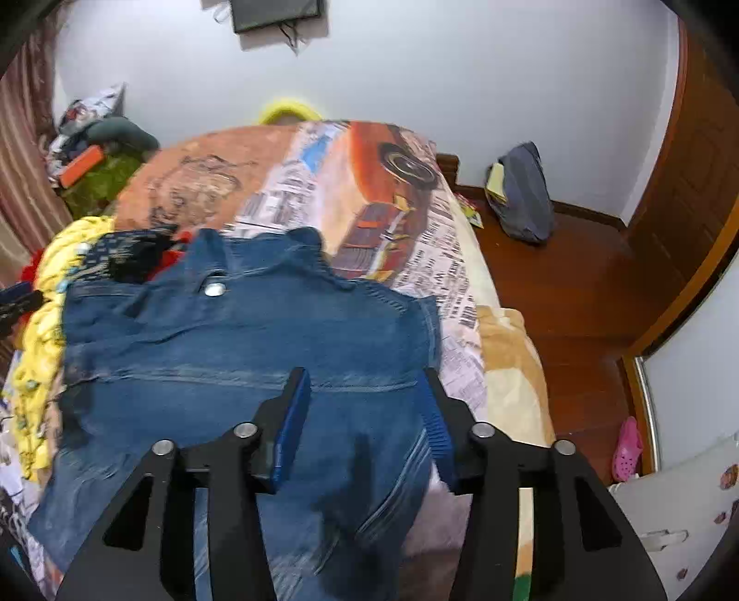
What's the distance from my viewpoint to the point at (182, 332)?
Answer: Approximately 0.282 m.
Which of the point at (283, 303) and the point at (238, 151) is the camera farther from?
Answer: The point at (238, 151).
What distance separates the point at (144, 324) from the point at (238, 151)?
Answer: Approximately 0.499 m.
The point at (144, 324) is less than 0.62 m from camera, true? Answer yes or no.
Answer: Yes.
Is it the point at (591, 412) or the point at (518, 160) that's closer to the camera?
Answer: The point at (591, 412).
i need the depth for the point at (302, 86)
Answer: Approximately 1.007 m.
